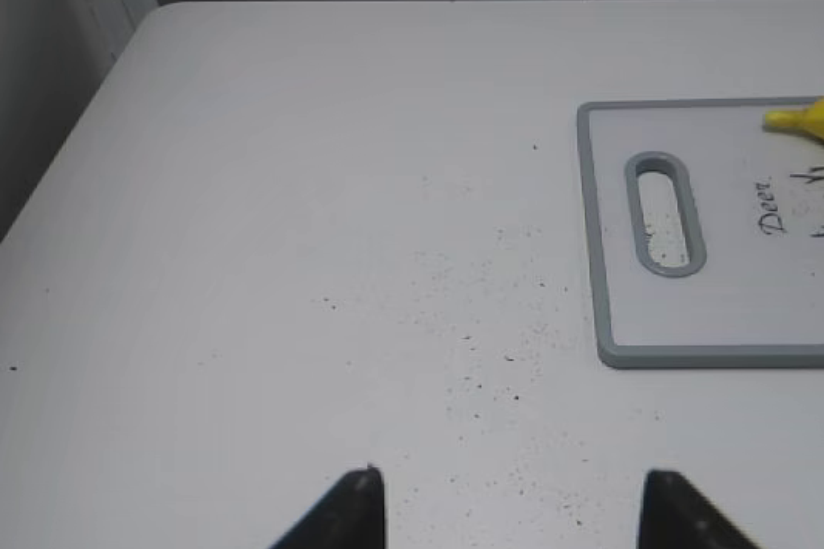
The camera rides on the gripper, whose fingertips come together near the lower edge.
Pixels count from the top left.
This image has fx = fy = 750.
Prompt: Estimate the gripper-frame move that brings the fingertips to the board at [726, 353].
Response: 117 mm to the right; 83 mm down; 273 mm forward.

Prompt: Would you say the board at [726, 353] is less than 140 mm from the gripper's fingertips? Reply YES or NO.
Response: NO.

